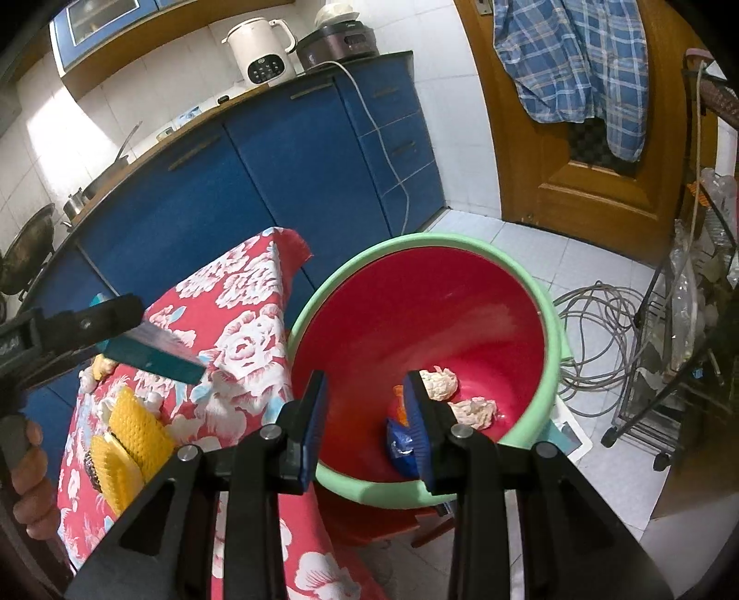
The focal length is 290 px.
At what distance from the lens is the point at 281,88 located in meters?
0.58

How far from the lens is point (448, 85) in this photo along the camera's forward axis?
804 millimetres

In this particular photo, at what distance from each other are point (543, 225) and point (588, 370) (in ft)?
2.09

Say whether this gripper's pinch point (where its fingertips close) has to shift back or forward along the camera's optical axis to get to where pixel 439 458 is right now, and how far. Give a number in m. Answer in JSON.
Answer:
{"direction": "back", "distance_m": 0.059}

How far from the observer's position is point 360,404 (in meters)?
0.37

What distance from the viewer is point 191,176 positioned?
0.54 meters

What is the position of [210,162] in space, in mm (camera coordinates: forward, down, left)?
(559, -354, 388)

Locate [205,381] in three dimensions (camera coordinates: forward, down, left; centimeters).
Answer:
(23.4, 7.3, 15.6)

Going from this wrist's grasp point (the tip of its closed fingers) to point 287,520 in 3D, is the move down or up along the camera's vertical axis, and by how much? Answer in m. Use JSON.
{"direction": "down", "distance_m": 0.092}

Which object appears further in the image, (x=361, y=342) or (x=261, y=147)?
(x=261, y=147)

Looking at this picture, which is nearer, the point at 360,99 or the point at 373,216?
the point at 360,99

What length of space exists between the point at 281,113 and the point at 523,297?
75.9 cm

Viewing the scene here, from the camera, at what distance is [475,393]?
388 mm

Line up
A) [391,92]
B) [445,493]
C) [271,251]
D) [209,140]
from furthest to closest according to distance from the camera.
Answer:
[391,92] → [209,140] → [271,251] → [445,493]

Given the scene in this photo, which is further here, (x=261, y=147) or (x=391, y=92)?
(x=391, y=92)

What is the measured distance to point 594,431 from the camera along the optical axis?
47.7cm

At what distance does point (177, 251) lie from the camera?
0.58 metres

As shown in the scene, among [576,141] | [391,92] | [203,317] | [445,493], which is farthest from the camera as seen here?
[391,92]

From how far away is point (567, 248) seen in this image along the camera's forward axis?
34.79 inches

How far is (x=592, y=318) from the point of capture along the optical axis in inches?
26.39

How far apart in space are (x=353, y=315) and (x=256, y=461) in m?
0.27

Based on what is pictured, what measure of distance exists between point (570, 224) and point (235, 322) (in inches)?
44.99

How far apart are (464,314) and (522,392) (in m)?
0.13

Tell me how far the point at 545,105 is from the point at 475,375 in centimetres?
85.2

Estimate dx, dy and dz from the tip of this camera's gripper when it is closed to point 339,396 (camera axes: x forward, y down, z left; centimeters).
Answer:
(20.6, 7.5, 3.6)

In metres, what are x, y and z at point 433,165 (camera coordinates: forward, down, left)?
(1.126, -0.623, -0.294)

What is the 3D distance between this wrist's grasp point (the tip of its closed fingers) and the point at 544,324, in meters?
0.14
